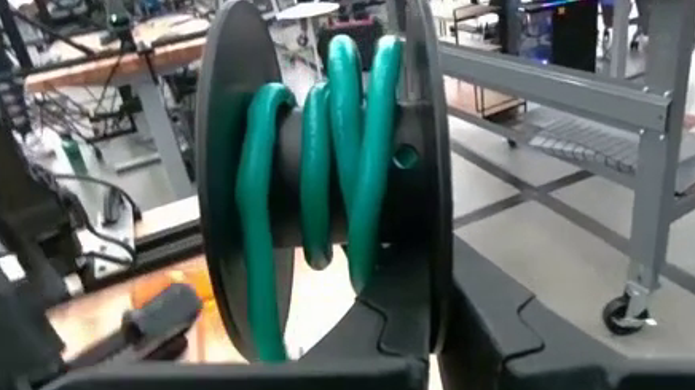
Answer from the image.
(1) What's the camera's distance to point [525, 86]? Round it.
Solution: 1.5m.
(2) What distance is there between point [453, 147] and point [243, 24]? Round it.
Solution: Approximately 2.7m.
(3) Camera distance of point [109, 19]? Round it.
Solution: Roughly 2.0m from the viewpoint.
